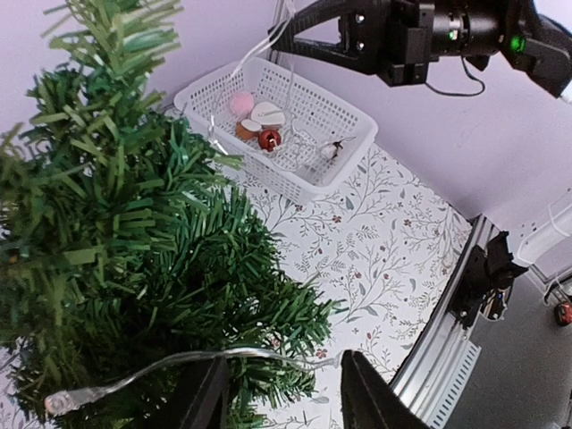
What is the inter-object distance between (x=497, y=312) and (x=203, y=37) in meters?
0.894

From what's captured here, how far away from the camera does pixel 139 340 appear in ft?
0.394

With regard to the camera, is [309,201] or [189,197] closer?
[189,197]

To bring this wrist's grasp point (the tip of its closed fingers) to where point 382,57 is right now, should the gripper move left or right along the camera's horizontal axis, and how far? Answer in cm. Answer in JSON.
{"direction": "right", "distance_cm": 7.1}

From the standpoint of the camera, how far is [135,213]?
0.311 feet

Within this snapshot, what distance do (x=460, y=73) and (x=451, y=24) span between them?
452mm

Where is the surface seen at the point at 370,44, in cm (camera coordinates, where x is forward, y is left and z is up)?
(19.0, -6.2, 11.9)

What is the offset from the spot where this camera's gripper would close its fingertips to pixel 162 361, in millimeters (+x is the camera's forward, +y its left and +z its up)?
(17, 51, -12)

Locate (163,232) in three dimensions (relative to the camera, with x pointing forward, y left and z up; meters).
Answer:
(0.123, 0.051, -0.009)

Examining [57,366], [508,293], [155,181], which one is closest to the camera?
[57,366]

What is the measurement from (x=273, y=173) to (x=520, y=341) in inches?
25.41

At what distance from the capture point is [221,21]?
608mm

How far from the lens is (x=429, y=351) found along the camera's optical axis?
0.456m

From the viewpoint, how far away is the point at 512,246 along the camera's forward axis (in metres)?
0.416

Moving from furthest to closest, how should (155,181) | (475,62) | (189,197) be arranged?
(475,62)
(189,197)
(155,181)

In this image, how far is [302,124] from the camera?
2.243 feet

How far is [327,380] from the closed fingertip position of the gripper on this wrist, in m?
0.377

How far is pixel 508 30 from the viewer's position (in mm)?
180

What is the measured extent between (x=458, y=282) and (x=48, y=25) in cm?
88.2

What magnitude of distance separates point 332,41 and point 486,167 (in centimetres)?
46.8

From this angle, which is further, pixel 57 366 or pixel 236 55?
pixel 236 55

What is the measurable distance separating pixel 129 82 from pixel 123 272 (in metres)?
0.080

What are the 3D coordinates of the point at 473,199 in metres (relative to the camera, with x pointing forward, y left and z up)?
(0.680, -0.487, 0.028)

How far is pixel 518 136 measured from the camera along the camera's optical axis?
51.1cm

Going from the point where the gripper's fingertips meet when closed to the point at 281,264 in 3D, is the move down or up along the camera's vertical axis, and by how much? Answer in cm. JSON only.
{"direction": "down", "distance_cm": 3.7}

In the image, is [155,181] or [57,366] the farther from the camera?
[155,181]

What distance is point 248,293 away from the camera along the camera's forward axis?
0.539 ft
